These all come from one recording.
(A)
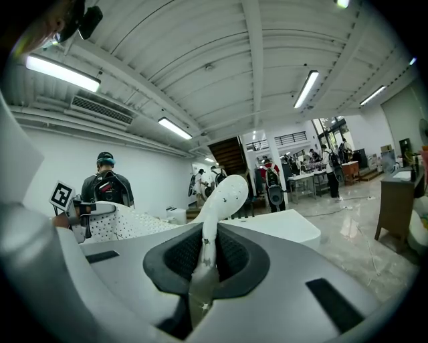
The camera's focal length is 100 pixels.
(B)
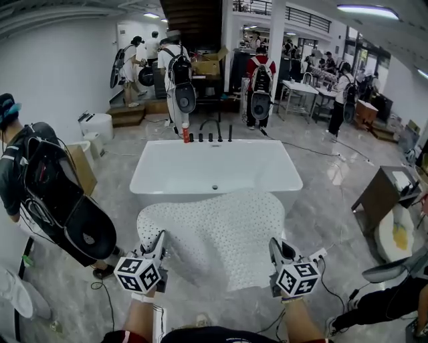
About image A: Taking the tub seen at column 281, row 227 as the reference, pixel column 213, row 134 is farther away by 2.7 m.
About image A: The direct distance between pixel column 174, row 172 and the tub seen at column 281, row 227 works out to 3.7 m.
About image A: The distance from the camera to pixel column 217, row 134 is 3.6 m.
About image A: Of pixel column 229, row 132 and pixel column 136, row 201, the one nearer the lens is pixel column 136, row 201.
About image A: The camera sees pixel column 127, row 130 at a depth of 2.1 m.
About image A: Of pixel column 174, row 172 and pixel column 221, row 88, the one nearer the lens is pixel column 221, row 88.
